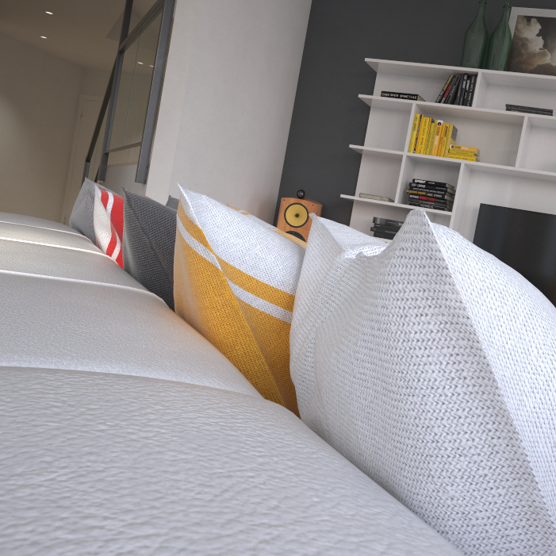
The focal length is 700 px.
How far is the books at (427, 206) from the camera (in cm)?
483.5
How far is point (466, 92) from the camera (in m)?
4.748
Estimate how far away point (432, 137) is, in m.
4.832
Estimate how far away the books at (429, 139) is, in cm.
483.1
